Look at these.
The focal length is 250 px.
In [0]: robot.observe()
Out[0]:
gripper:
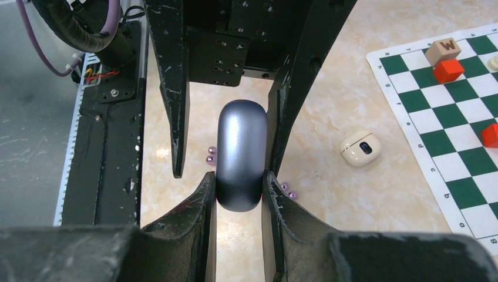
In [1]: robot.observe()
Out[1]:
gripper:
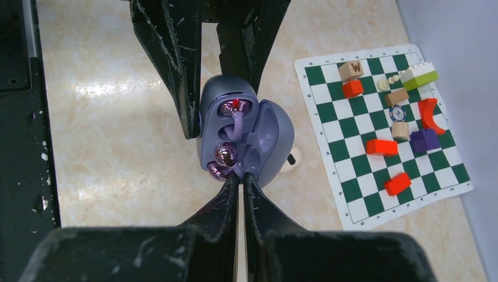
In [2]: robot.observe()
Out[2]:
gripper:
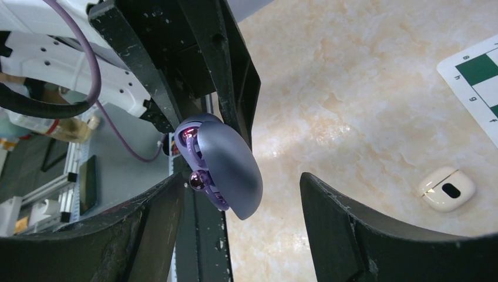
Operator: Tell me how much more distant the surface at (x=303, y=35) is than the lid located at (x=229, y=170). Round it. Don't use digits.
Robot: thirty-nine centimetres
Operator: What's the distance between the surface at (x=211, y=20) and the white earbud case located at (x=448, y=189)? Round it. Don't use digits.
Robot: thirty-three centimetres
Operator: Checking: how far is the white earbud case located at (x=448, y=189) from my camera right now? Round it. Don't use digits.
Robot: thirty centimetres
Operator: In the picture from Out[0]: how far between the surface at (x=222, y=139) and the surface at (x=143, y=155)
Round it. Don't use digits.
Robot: thirty-two centimetres
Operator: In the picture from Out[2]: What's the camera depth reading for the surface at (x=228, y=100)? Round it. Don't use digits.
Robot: sixteen centimetres
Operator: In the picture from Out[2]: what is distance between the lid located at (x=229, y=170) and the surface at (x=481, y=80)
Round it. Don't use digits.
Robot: forty centimetres
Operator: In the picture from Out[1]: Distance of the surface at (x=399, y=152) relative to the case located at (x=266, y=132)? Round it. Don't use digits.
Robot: forty-seven centimetres
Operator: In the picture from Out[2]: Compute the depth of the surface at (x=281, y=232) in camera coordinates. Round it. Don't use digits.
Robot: forty-one centimetres
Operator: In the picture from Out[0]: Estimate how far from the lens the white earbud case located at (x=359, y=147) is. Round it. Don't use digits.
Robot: thirty-five centimetres
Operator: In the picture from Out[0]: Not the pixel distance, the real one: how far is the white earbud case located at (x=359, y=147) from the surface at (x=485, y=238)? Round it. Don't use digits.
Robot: eighteen centimetres
